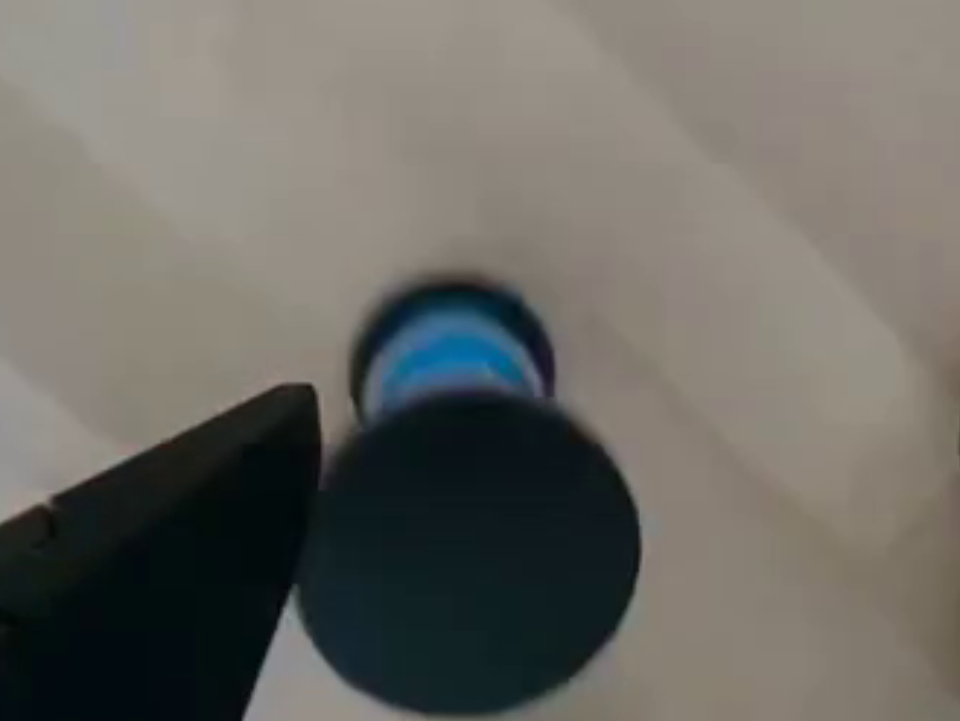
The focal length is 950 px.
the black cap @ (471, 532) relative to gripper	left by 1 in, down by 1 in, forward by 0 in
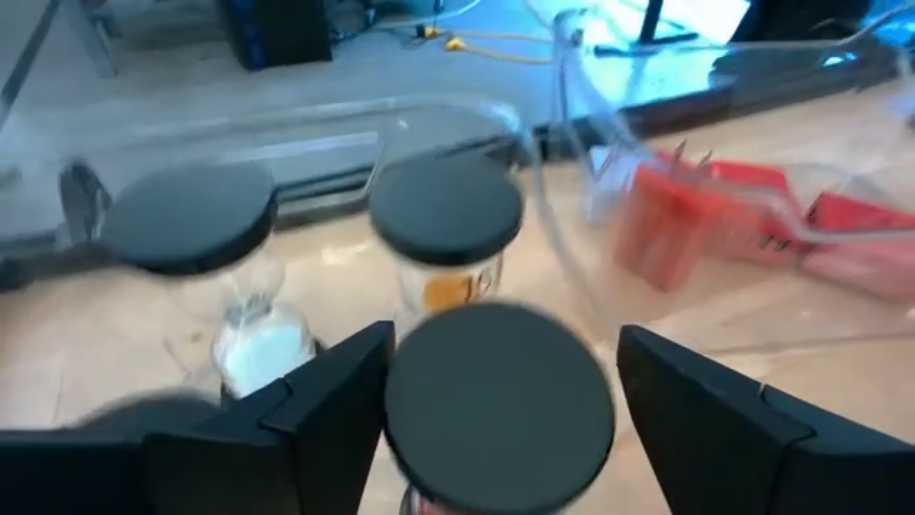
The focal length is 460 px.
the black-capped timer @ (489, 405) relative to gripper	left by 0 in, down by 0 in, back by 1 in
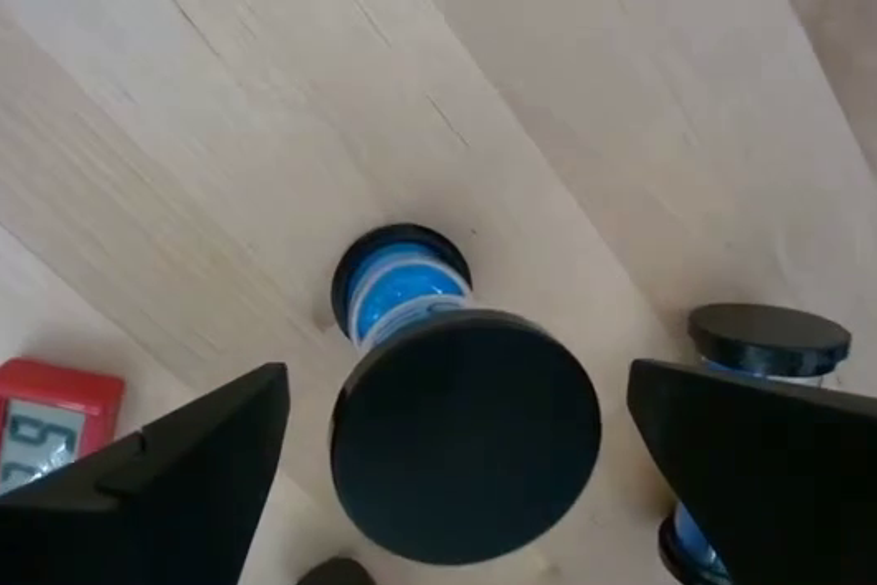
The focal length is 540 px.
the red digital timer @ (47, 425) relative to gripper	left by 5 in, down by 2 in, forward by 2 in
